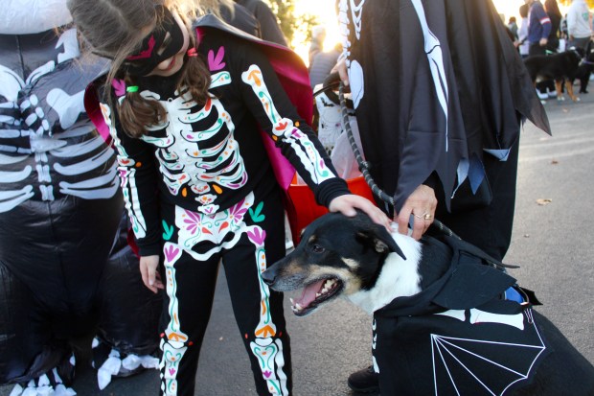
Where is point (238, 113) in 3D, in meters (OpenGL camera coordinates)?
(-0.22, 0.32, -2.05)

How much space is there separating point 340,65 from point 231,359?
185cm

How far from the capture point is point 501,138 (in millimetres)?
2035

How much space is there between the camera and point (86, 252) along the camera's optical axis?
9.76 feet

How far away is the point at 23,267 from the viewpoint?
2.89 meters

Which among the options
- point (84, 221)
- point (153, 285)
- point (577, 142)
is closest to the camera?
point (153, 285)

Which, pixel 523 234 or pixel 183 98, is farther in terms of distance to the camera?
pixel 523 234

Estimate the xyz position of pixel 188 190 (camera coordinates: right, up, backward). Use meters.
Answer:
(-0.42, 0.03, -2.10)

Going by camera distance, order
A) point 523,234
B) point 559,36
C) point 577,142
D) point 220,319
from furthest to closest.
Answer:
point 559,36 → point 577,142 → point 523,234 → point 220,319

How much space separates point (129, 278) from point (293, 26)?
30.5ft

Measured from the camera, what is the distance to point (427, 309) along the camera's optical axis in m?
1.68

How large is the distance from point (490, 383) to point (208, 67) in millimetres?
1408

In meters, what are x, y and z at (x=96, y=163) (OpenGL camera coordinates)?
(-1.10, 0.19, -2.96)

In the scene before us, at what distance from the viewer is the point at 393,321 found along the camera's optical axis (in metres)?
1.76

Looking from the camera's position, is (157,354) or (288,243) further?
(288,243)

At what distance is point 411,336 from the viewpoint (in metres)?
1.71

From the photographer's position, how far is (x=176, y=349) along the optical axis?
2.13 m

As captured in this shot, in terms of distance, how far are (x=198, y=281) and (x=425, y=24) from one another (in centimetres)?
127

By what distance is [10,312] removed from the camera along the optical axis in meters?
2.84

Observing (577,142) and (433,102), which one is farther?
(577,142)

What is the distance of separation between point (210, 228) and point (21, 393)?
176cm

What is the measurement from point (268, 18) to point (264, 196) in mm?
1927

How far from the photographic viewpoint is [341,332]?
3.35m
